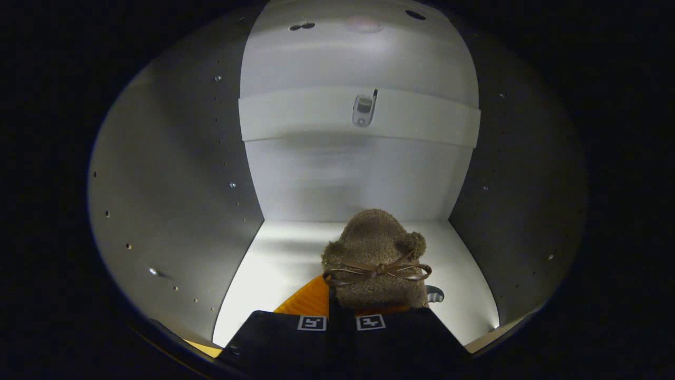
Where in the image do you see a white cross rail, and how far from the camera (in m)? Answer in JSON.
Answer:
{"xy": [295, 114], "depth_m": 0.203}

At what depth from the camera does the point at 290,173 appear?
243 millimetres

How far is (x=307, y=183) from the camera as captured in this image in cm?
25.2

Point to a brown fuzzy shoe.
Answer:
(375, 248)

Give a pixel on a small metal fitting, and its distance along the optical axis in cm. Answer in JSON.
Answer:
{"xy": [434, 295], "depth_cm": 13.6}

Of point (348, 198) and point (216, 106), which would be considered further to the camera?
point (348, 198)

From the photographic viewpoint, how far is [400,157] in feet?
0.75

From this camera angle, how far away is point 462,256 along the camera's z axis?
0.18 metres

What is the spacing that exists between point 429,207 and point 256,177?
0.29 meters

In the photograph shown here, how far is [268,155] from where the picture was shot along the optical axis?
229 mm

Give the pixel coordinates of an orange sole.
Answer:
[308,301]

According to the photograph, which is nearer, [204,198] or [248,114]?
[204,198]

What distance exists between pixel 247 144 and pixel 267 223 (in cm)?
15.1

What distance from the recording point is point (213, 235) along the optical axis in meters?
0.15

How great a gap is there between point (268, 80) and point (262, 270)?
28.9 cm

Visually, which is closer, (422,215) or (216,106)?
(216,106)

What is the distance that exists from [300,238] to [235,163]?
0.496 feet

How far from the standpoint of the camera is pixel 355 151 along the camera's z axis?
22.8 cm

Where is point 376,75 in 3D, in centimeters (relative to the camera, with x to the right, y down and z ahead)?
(5.0, -17.3, 17.6)

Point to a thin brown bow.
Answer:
(377, 271)

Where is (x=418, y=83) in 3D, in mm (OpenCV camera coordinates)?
(109, -170, 175)

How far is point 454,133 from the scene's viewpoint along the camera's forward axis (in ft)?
0.66
